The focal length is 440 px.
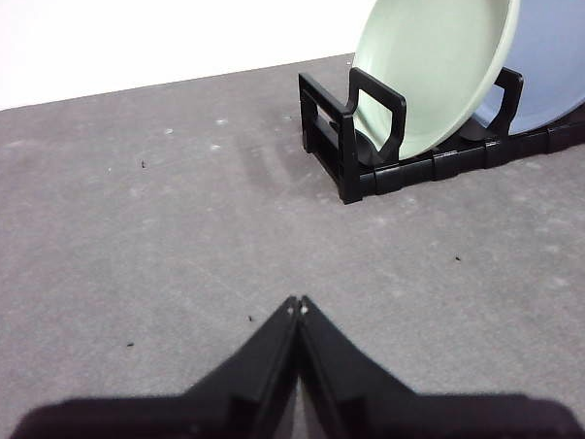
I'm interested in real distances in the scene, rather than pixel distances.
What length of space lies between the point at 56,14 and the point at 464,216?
592 mm

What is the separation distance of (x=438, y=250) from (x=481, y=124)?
0.530ft

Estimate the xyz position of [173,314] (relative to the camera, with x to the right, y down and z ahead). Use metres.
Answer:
(-0.076, 0.060, 0.280)

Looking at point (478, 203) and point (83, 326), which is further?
point (478, 203)

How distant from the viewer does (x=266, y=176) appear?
0.418 m

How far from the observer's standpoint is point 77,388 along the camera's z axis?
0.792 feet

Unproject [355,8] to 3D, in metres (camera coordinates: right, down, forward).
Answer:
(0.101, -0.339, 0.711)

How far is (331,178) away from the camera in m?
0.406

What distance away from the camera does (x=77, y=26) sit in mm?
618

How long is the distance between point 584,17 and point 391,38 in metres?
0.162

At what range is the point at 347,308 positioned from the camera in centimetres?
27.1

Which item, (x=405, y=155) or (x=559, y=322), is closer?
(x=559, y=322)

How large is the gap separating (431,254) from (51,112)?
55.4cm

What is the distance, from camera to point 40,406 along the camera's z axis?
23.3 cm

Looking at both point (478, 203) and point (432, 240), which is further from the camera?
point (478, 203)

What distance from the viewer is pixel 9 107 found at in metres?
0.645

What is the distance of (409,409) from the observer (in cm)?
5.4

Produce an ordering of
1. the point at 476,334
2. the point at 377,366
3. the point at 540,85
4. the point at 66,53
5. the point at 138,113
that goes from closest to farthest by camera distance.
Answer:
the point at 377,366
the point at 476,334
the point at 540,85
the point at 138,113
the point at 66,53

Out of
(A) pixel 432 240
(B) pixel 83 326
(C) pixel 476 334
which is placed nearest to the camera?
(C) pixel 476 334

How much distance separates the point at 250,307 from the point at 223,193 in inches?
5.79

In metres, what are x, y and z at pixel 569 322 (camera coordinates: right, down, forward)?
(0.155, 0.058, 0.245)

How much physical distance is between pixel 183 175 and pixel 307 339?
356 mm

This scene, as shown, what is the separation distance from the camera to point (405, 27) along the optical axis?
1.379 ft
